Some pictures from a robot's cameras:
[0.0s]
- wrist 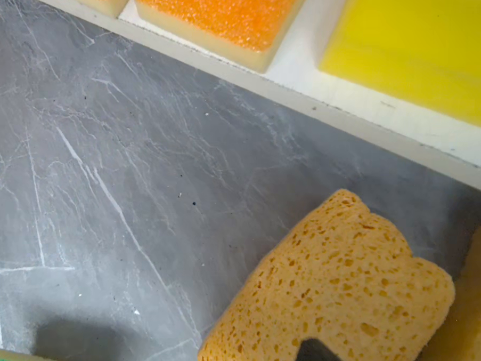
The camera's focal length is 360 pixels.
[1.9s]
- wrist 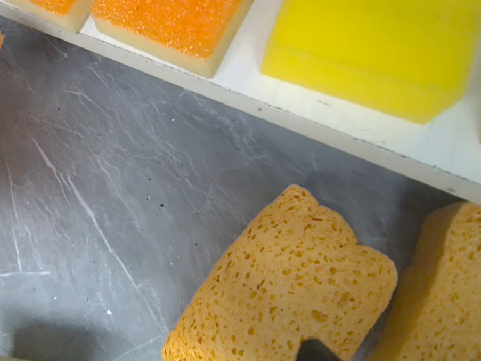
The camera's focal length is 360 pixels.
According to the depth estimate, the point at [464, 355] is 20 cm from the camera.
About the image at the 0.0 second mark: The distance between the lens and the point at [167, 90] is 24 cm.
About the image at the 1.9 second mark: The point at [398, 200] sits 24 cm from the camera.
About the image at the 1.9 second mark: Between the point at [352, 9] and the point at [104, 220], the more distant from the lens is the point at [104, 220].
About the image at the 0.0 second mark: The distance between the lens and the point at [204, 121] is 24 cm.
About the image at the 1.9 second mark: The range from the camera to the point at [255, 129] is 24 cm.
